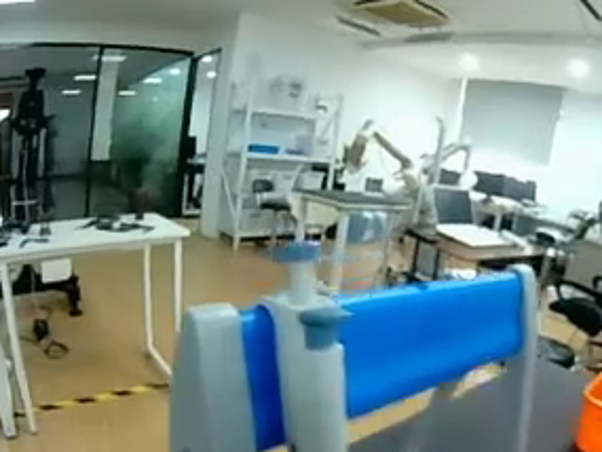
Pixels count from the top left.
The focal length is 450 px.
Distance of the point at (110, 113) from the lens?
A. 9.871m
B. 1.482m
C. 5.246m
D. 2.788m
C.
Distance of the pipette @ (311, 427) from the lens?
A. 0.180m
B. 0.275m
A.
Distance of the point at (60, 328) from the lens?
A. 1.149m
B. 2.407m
B.
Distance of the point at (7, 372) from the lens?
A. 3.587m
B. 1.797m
B.
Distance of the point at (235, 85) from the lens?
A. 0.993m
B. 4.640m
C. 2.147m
B.
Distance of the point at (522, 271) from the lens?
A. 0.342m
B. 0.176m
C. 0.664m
A.
